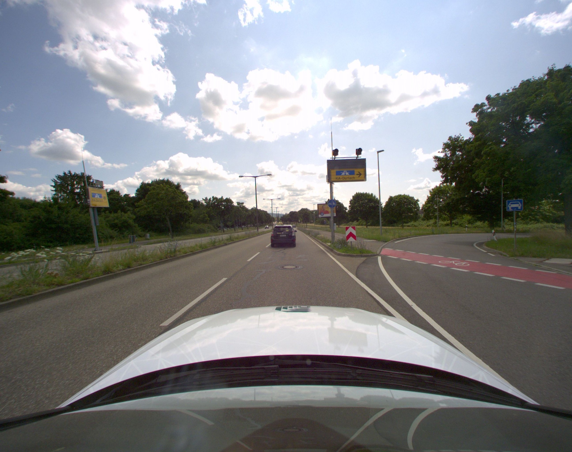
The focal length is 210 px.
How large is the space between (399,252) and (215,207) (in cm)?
5624

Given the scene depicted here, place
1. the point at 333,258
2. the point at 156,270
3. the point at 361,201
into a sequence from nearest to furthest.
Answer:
1. the point at 156,270
2. the point at 333,258
3. the point at 361,201

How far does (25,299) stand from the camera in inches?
171

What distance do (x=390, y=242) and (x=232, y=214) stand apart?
2283 inches

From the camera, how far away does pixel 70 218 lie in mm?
24835

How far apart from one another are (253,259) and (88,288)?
553 centimetres

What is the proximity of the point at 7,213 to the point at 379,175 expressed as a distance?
124m

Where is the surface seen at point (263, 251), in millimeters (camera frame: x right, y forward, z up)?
(-1539, 12447, -1561)

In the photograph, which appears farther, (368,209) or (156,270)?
(368,209)

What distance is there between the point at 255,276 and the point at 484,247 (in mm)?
17151

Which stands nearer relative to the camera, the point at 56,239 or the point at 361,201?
the point at 56,239

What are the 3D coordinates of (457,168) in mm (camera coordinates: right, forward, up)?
(14903, 19041, 4955)

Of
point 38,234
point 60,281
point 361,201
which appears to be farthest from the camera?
point 361,201

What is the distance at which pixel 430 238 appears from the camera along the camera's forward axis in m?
22.5

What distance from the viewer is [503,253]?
11.6 meters

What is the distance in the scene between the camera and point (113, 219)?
113 ft

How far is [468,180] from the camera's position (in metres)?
19.9

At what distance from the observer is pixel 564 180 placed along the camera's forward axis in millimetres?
11974

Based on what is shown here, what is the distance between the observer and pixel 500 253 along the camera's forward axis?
11949mm

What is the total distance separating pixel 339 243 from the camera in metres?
12.1

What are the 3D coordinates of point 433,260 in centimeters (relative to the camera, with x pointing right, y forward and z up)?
(628, 939, -154)

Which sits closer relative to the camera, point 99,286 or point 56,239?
point 99,286

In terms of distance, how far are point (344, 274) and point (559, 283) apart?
568cm
